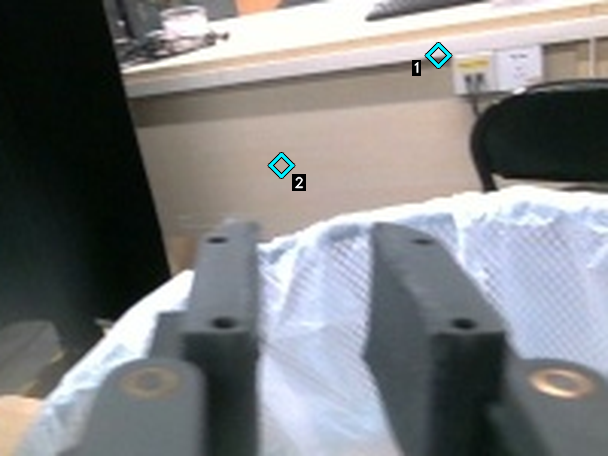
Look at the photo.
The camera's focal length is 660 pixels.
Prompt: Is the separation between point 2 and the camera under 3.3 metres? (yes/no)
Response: yes

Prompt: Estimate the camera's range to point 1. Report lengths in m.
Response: 1.43

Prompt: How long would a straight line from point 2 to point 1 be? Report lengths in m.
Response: 0.51

